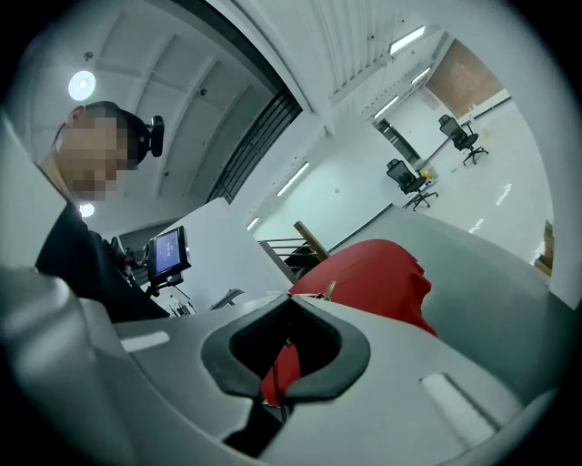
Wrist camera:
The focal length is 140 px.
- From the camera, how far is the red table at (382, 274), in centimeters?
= 46
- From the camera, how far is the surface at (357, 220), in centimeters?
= 343
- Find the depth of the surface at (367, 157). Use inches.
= 115
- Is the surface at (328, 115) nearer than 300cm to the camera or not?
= Yes
